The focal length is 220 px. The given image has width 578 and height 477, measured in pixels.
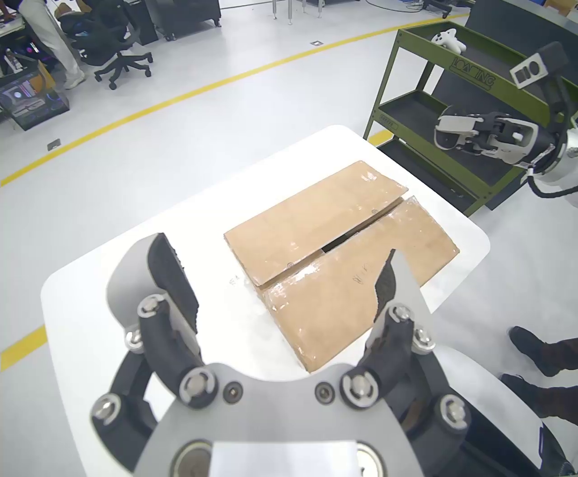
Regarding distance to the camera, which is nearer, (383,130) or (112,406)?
(112,406)

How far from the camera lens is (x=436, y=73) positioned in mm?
2083

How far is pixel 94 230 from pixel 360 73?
2663 mm

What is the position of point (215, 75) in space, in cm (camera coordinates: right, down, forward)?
(-65.4, -165.5, 208.3)

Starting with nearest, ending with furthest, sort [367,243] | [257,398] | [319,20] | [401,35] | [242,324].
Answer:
[257,398]
[367,243]
[242,324]
[401,35]
[319,20]

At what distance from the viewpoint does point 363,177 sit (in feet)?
1.331

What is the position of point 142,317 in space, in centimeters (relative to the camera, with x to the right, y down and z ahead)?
(-5.0, 2.7, 7.5)

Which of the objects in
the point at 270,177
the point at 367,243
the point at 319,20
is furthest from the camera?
the point at 319,20

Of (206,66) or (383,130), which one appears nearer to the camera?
(383,130)

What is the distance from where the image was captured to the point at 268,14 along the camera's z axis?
9.481 ft

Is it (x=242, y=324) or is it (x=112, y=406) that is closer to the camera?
(x=112, y=406)

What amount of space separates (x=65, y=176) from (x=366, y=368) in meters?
2.167

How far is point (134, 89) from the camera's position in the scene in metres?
1.976

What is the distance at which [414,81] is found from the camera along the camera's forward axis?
199.3 centimetres

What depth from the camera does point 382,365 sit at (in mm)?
65

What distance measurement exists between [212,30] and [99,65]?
1.523 meters

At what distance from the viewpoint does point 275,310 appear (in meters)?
0.302

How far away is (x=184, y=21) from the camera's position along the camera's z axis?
247.2cm

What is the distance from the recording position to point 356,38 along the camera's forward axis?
2.498 metres

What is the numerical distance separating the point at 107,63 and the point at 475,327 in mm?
3776

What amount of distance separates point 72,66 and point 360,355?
3.375 meters

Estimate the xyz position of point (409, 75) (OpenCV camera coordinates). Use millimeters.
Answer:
(1292, -1666, 2053)

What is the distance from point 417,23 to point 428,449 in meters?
4.594
